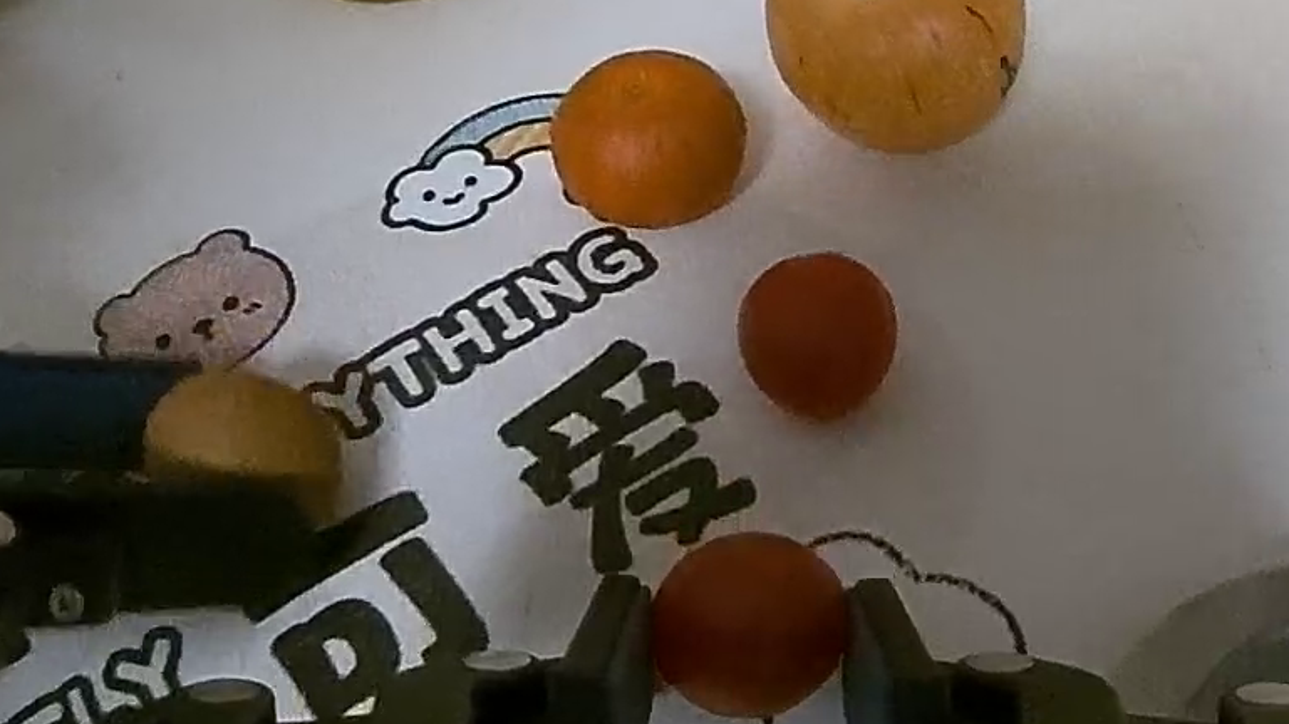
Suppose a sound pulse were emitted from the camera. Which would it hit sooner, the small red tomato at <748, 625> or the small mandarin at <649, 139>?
The small red tomato
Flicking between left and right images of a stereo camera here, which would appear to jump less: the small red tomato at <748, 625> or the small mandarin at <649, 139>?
The small mandarin
